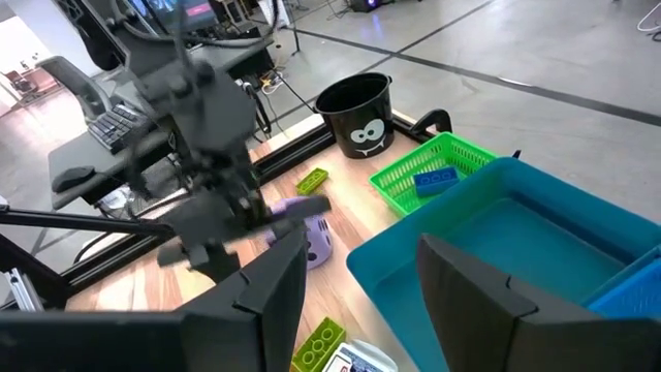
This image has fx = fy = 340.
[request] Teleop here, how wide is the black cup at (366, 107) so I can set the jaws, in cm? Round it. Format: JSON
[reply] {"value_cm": 13}
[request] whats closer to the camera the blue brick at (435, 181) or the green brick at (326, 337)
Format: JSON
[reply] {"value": "green brick"}
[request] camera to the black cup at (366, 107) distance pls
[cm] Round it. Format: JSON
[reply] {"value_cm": 59}
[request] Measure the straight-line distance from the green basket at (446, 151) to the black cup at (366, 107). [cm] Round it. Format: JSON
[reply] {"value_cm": 16}
